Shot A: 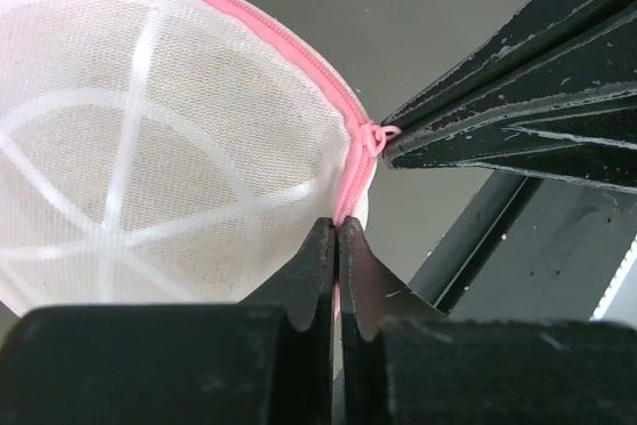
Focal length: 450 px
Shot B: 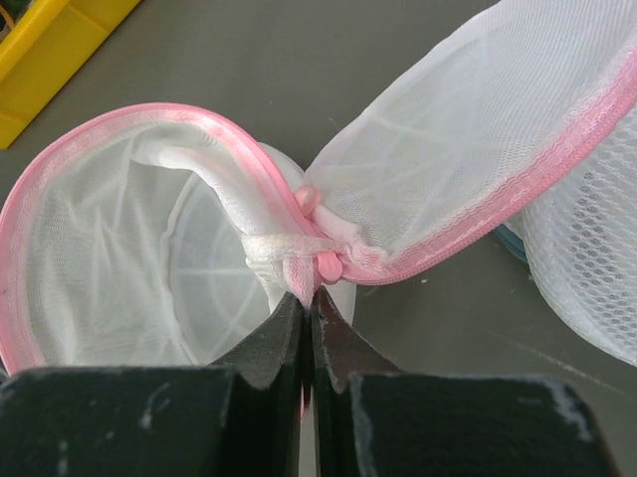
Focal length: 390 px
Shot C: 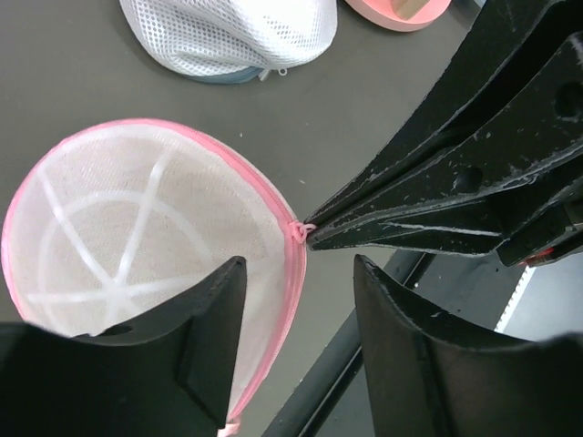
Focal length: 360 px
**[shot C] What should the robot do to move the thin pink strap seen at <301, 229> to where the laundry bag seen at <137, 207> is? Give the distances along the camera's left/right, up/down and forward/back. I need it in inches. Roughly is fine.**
3 inches left, 0 inches up and 0 inches forward

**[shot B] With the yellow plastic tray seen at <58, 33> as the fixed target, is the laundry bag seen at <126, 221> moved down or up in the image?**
up

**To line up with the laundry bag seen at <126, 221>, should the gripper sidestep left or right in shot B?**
left

